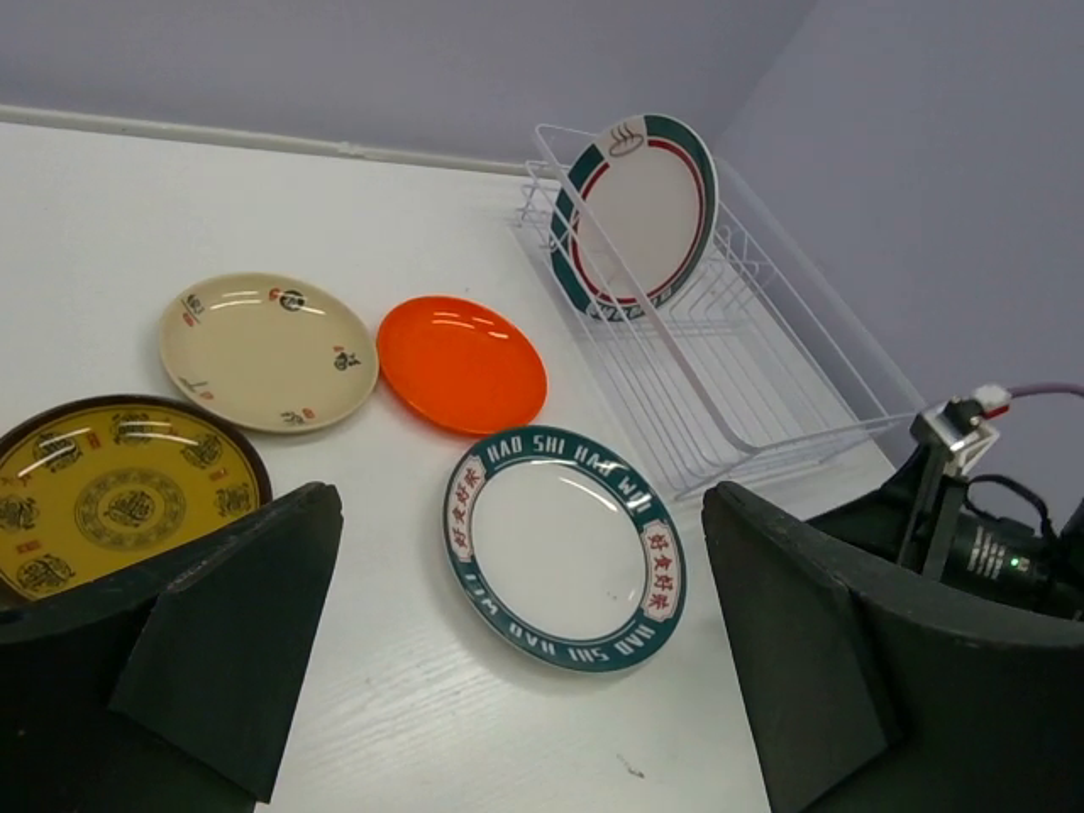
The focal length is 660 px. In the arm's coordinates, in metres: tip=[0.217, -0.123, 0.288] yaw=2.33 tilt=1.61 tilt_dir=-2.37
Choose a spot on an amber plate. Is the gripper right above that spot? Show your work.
Amber plate: at (114, 481)
Spot straight below the gripper: (305, 775)
Offset right in the picture ≈ -0.144 m
Offset up in the picture ≈ 0.143 m
Picture right, in the arm's axes = (cos(yaw), sin(yaw)) = (cos(2.33), sin(2.33)) = (-0.688, 0.725)
Picture up, in the arm's axes = (-sin(yaw), cos(yaw)) = (-0.725, -0.688)
Move = offset right · picture right + offset up · picture up = -0.144 · (-0.688, 0.725) + 0.143 · (-0.725, -0.688) = (-0.005, -0.203) m
Goal = tip + move = (0.217, -0.123) + (-0.005, -0.203) = (0.212, -0.326) m
Length of the move = √((-0.005)² + (-0.203)²) = 0.203 m
Lined up (within 0.02 m)? 0.203 ≥ 0.02, so no
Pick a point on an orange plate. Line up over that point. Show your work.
Orange plate: at (461, 365)
Spot straight below the gripper: (305, 775)
Offset right in the picture ≈ 0.057 m
Offset up in the picture ≈ 0.326 m
Picture right, in the arm's axes = (cos(yaw), sin(yaw)) = (cos(2.33), sin(2.33)) = (-0.688, 0.725)
Picture up, in the arm's axes = (-sin(yaw), cos(yaw)) = (-0.725, -0.688)
Move = offset right · picture right + offset up · picture up = 0.057 · (-0.688, 0.725) + 0.326 · (-0.725, -0.688) = (-0.276, -0.183) m
Goal = tip + move = (0.217, -0.123) + (-0.276, -0.183) = (-0.059, -0.306) m
Length of the move = √((-0.276)² + (-0.183)²) = 0.331 m
Lined up before the move (within 0.02 m)? 0.331 ≥ 0.02, so no
